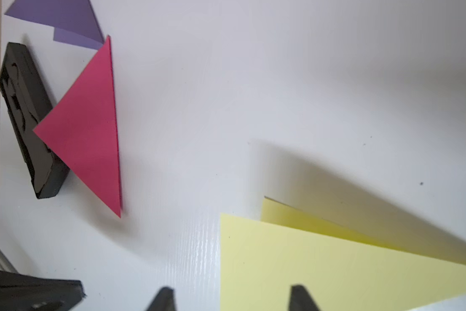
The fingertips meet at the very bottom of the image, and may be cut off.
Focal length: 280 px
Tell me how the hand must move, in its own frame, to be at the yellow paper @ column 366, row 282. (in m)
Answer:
0.09 right / 0.06 down / 0.06 forward
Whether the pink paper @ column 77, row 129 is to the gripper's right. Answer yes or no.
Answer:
no
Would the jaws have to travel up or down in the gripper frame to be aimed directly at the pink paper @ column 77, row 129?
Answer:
down
